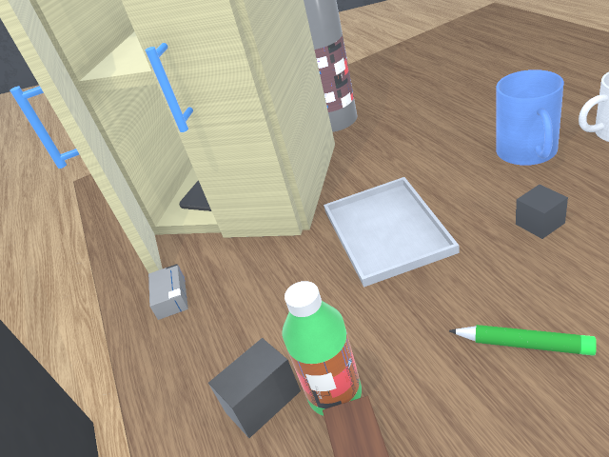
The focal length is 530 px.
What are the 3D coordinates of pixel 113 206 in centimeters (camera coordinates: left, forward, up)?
(23.5, 65.2, 2.7)

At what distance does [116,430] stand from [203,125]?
102.1 cm

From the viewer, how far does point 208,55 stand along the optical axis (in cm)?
59.4

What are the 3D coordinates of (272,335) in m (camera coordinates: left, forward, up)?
(0.038, 0.626, -0.126)

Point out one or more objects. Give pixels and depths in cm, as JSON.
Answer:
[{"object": "box", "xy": [167, 291], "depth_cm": 68.4}, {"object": "block", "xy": [255, 387], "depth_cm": 50.8}, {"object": "mug", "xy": [528, 116], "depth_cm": 71.1}]

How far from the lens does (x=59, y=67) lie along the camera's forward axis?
0.622 m

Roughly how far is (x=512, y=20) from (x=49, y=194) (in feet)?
6.811

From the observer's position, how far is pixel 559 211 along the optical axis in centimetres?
63.8

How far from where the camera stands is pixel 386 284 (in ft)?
2.124

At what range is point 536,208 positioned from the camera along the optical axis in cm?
63.1

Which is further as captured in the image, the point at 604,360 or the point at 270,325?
the point at 270,325

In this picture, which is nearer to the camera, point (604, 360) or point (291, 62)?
point (604, 360)

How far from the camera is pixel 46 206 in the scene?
2.342m

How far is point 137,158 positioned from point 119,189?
118mm

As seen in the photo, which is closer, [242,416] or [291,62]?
[242,416]

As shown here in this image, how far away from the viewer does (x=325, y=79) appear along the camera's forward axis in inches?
35.13

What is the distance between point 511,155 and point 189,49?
1.539 ft

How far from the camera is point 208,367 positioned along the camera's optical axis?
0.612 meters
